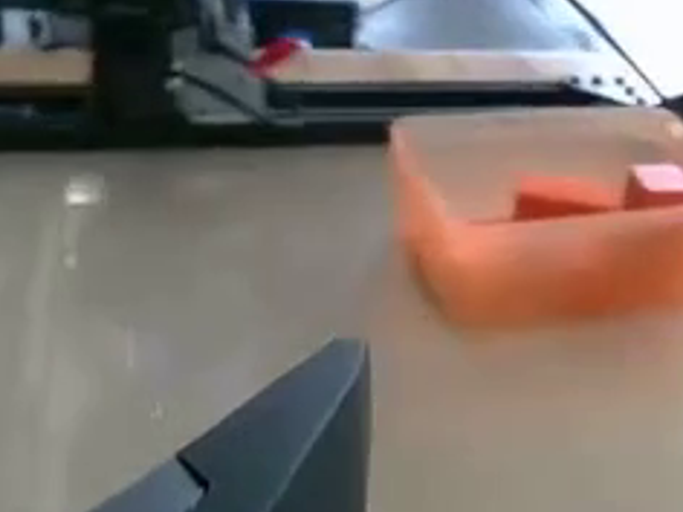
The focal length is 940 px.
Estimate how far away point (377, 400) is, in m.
0.430
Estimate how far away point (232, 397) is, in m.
0.420
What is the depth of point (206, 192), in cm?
57.6
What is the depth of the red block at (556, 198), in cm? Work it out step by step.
Real size ≈ 5.8 cm
Edge pixels: (516, 198), (617, 198)
Apparent size = 617 - 516 = 101 px
Depth = focal length * real size / apparent size = 940 * 5.8 / 101 = 54.0 cm
